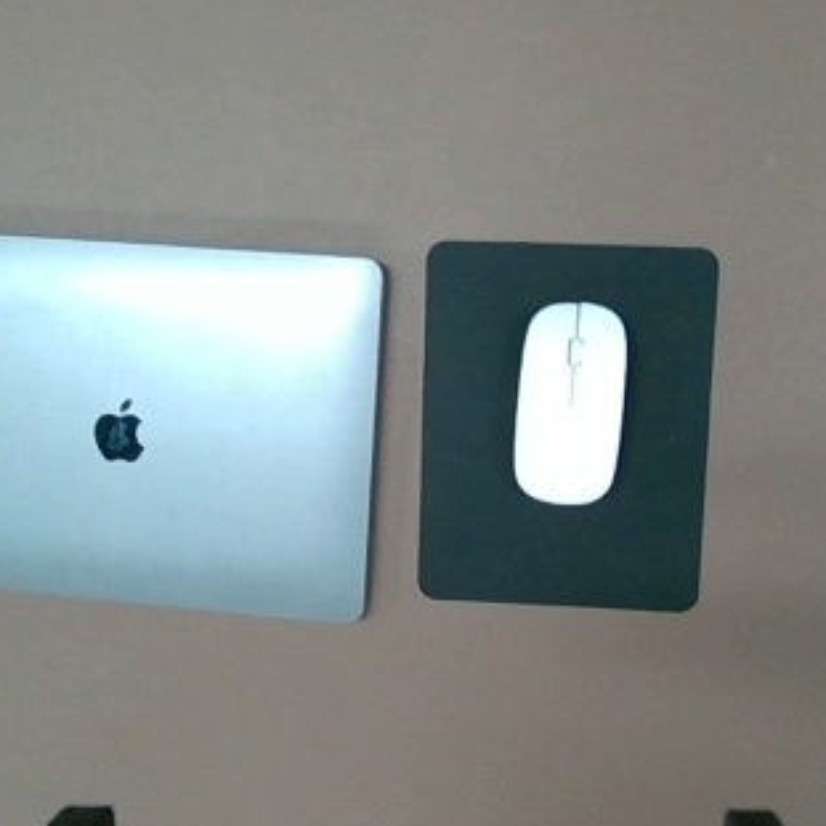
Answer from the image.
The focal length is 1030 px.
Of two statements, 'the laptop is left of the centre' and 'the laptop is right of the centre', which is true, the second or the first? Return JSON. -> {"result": "the first"}
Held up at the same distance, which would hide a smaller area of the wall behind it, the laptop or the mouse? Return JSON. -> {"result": "the mouse"}
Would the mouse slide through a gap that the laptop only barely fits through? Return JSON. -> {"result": "yes"}
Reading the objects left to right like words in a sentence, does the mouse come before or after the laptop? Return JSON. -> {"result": "after"}
